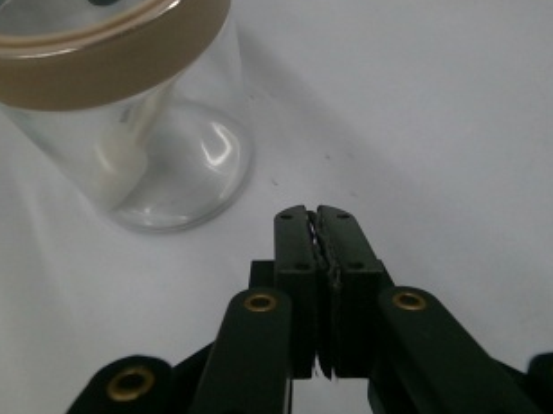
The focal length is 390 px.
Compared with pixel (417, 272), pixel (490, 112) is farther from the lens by 3.4 cm.
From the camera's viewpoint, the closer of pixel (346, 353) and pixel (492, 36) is pixel (346, 353).
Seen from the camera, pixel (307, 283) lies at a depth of 7.5 cm.
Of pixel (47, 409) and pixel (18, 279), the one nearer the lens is pixel (47, 409).
